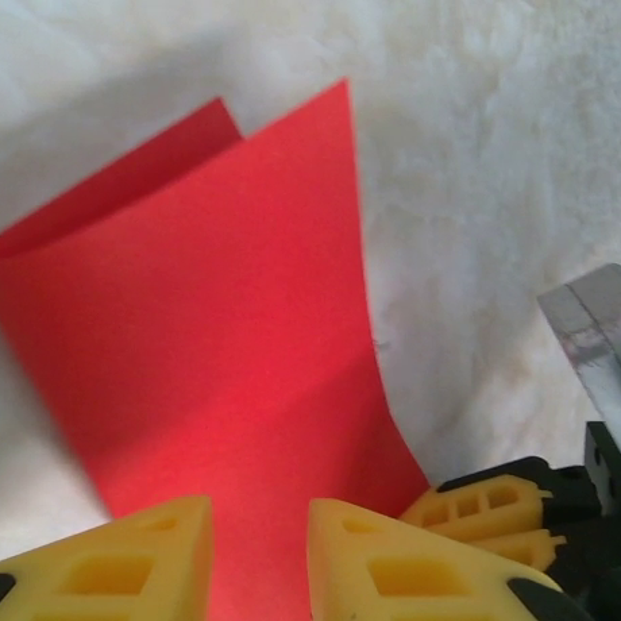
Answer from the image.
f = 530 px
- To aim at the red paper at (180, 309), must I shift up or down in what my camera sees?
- up
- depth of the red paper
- 0.134 metres
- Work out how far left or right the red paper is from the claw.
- left: 0.021 metres
